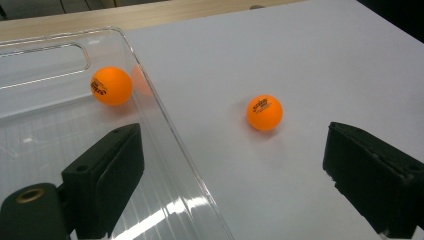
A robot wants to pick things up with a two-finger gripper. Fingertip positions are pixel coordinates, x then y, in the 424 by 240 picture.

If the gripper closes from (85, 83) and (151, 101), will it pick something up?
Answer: Yes

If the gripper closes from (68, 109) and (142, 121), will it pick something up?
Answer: No

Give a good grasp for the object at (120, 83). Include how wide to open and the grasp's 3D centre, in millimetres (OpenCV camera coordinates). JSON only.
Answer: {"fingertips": [[85, 104], [144, 90]], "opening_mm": 61, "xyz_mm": [-104, -25, 233]}

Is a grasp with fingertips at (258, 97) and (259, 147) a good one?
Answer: Yes

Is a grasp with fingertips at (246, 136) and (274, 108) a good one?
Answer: Yes

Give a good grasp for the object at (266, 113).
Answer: [[236, 117], [282, 124]]

